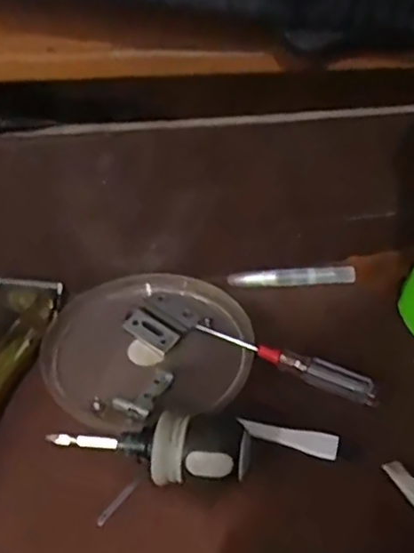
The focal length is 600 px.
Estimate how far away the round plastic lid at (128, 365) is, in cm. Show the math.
Edges: (39, 355), (253, 355)
True size across the line of sight ≈ 14.3 cm
Size in the image = 253 - 39 = 214 px
Distance = focal length * true size / size in the image = 600 * 14.3 / 214 = 40.1 cm
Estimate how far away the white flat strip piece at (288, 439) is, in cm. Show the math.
Edges: (238, 419), (339, 439)
True size across the line of sight ≈ 6.2 cm
Size in the image = sqrt((339 - 238)^2 + (439 - 419)^2) = 103 px
Distance = focal length * true size / size in the image = 600 * 6.2 / 103 = 36.1 cm
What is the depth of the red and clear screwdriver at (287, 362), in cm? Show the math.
Edges: (195, 327), (375, 394)
True size across the line of sight ≈ 12.6 cm
Size in the image = sqrt((375 - 195)^2 + (394 - 327)^2) = 192 px
Distance = focal length * true size / size in the image = 600 * 12.6 / 192 = 39.4 cm
